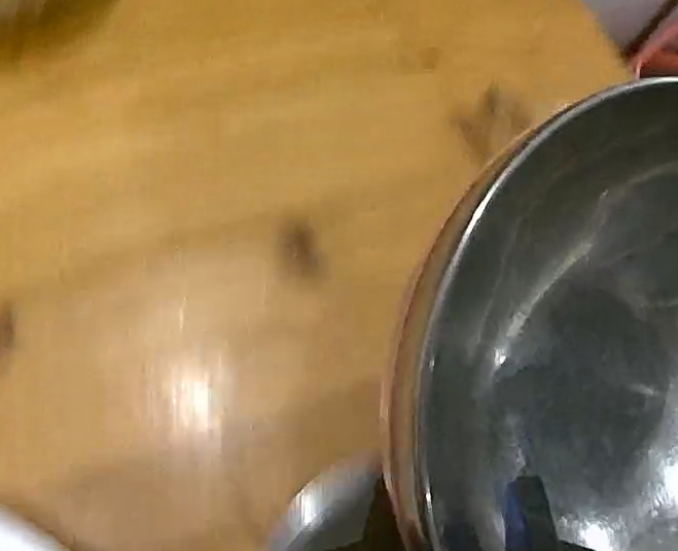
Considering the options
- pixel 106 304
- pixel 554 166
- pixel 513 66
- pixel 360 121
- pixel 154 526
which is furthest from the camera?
pixel 513 66

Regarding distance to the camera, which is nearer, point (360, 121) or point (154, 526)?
point (154, 526)

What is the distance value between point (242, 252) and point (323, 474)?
10.0cm

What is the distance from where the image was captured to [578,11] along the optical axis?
0.376 metres

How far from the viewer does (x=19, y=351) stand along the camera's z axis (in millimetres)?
243

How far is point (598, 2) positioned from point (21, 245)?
1211 mm

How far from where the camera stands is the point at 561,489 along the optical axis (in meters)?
0.125

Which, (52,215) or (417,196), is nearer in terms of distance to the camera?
(52,215)

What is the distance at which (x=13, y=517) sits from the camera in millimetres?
218

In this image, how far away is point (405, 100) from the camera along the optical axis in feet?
1.049

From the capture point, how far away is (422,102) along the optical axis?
0.321 metres

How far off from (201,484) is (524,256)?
16.8 cm

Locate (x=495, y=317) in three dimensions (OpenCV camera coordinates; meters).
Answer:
(0.031, 0.008, 0.124)

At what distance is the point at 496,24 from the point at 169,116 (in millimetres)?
199

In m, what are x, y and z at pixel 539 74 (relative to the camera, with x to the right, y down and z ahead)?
(0.113, -0.120, 0.345)

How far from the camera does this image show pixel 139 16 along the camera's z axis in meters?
0.315

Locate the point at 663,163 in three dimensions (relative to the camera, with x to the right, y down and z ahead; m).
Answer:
(0.068, -0.026, 0.122)

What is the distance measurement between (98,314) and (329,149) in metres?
0.131

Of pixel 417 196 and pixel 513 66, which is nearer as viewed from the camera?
pixel 417 196

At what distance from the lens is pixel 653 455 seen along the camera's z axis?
13.0 cm

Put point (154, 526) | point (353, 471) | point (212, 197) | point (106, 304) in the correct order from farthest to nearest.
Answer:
point (212, 197) > point (106, 304) > point (154, 526) > point (353, 471)

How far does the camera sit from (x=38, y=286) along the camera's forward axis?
0.834 feet

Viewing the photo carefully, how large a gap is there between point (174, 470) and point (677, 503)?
7.23 inches
